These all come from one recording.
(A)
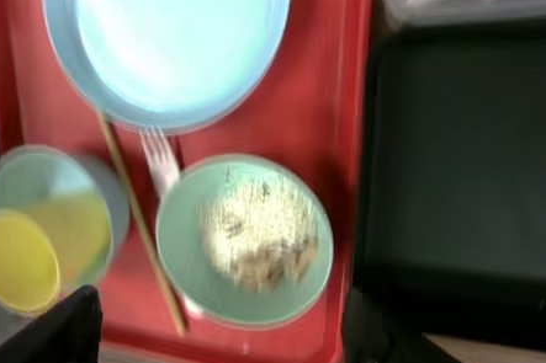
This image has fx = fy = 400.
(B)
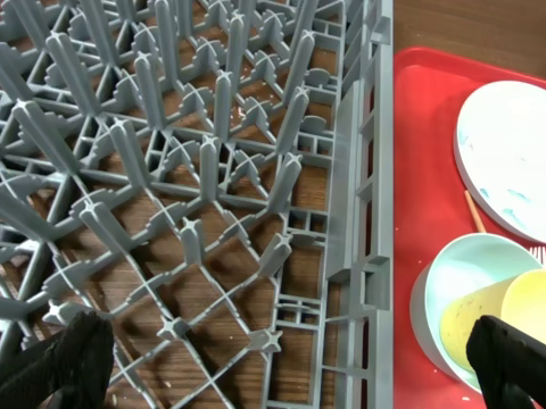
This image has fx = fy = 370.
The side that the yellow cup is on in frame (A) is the left.
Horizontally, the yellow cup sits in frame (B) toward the right.
